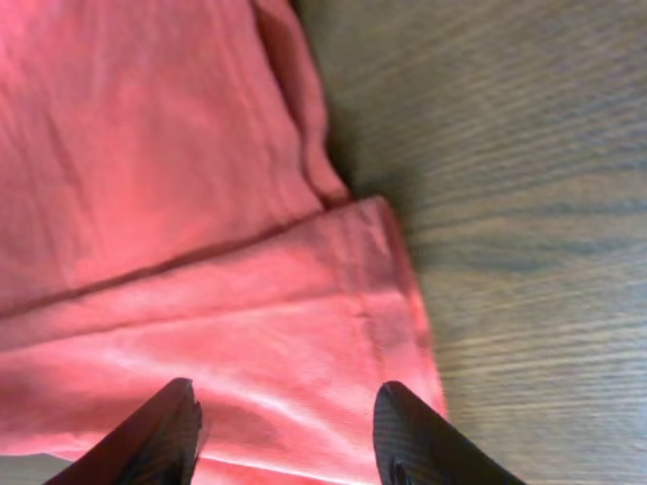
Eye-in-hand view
does the tool need to go right to center on the red fabric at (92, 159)
No.
What's the forward offset of the red fabric from the fingertips along the tool axis? Answer in meters. Number only.
0.122
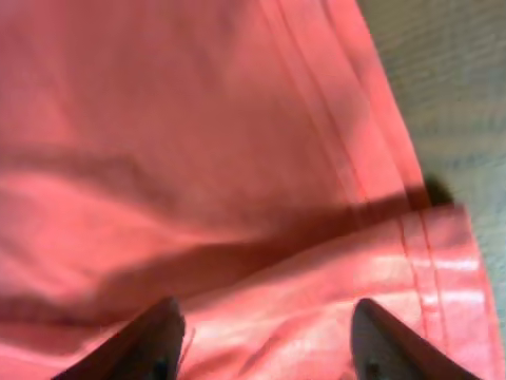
does the tool need to go right to center on the red fabric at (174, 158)
No.
What's the forward offset of the red fabric from the fingertips along the tool axis? Answer in meters. Number only.
0.068
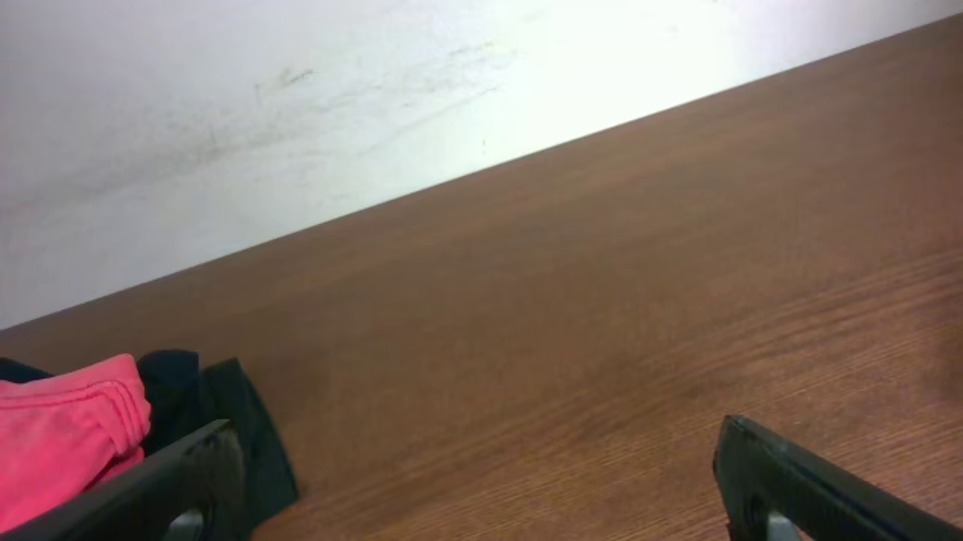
does the tool need to go right to center on the red fabric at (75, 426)
No.
What's the forward offset of the red fabric from the fingertips along the tool axis? Answer in meters. Number only.
0.113
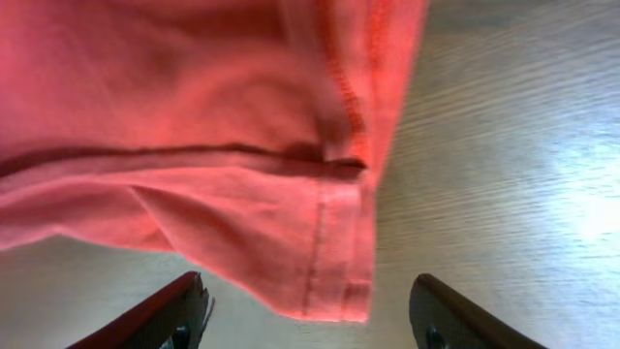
does the tool need to go right to center on the red fabric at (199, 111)
No.
What's the forward offset of the red fabric from the fingertips along the tool axis? Answer in meters. Number only.
0.090
